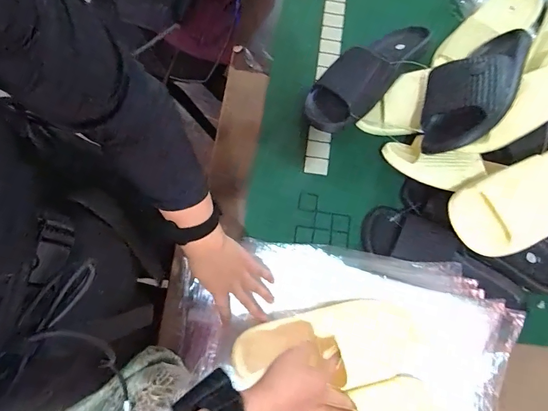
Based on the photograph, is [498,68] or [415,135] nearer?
[498,68]

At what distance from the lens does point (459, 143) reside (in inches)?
18.45

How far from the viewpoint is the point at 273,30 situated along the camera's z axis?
704 mm

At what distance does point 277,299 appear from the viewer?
561mm

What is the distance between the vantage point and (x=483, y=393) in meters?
0.51

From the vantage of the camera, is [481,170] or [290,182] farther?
[290,182]

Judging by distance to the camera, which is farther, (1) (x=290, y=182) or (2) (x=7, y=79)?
(1) (x=290, y=182)

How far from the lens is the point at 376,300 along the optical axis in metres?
0.54

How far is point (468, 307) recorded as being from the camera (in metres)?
0.51

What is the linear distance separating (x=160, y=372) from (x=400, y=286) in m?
0.36

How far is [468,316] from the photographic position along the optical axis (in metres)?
0.51

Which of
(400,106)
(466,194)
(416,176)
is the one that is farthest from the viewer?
(400,106)

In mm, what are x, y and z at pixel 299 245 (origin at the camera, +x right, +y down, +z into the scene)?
(40, 62, 566)

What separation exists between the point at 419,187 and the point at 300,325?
0.929 feet

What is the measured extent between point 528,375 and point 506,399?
5.1cm

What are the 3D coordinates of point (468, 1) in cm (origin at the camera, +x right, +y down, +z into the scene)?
(36.9, -38.7, 68.4)

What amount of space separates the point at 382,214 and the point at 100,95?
446mm

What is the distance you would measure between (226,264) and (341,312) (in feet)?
0.63

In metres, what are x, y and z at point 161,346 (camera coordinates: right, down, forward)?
(-0.165, 0.207, 0.541)

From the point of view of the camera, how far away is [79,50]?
24.1 cm

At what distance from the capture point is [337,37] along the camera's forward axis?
0.69 meters

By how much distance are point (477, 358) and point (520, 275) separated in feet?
0.45

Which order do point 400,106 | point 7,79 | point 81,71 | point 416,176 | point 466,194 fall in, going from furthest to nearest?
point 400,106 → point 416,176 → point 466,194 → point 81,71 → point 7,79
